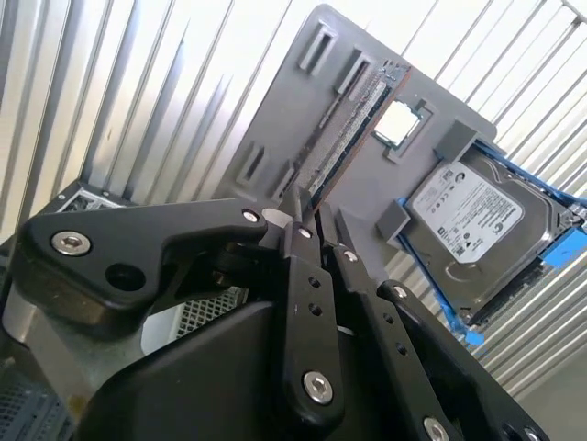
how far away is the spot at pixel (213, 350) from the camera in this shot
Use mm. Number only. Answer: 68
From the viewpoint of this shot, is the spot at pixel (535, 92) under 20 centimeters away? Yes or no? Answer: no
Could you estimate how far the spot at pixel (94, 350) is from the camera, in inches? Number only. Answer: 2.5
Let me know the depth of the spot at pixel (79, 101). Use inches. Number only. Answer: 11.9
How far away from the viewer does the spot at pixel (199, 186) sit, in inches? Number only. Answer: 13.7
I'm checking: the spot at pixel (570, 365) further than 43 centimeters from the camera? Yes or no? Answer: yes
